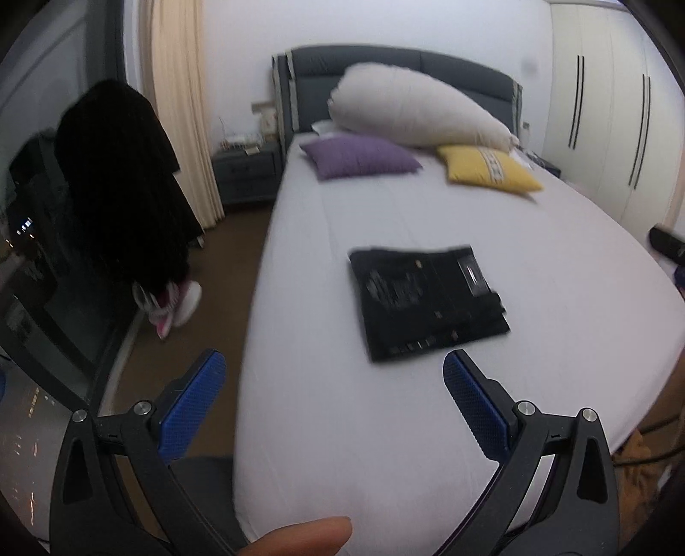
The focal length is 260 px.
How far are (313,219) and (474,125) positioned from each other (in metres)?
1.212

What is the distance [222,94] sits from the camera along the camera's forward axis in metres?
1.646

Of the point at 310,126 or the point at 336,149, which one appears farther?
the point at 310,126

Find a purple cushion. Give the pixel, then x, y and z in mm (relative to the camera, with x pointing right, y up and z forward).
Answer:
(359, 158), at (103, 513, 1039)

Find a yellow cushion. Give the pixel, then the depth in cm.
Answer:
(488,171), 99.4 cm

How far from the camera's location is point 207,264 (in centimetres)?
159.0

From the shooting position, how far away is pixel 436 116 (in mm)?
1252

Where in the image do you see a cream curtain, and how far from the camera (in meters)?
(179, 107), 1.217 meters

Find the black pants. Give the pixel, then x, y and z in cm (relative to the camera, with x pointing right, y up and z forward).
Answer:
[424, 295], at (18.4, -3.3, 53.1)

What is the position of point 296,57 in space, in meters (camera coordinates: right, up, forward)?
(-0.298, 1.698, 1.476)

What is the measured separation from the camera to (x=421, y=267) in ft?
1.920

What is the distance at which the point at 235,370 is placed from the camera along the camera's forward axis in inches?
41.90

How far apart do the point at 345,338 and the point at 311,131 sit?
191.4 cm

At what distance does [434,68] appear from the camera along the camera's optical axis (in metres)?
1.562

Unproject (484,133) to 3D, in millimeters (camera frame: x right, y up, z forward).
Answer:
(886, 874, 1218)

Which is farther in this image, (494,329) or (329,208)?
(329,208)

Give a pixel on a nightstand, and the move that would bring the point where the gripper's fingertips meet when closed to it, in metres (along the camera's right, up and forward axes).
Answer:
(245, 171), offset (-0.666, 0.841, 1.649)

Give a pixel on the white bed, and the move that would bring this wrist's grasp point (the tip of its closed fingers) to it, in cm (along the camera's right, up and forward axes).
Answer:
(385,428), offset (7.6, -19.2, 22.4)

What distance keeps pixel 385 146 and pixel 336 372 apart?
40.32 inches

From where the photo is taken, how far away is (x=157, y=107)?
1014 millimetres

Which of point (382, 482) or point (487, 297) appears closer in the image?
point (382, 482)

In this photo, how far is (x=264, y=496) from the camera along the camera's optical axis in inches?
10.64

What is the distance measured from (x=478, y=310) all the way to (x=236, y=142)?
2011mm
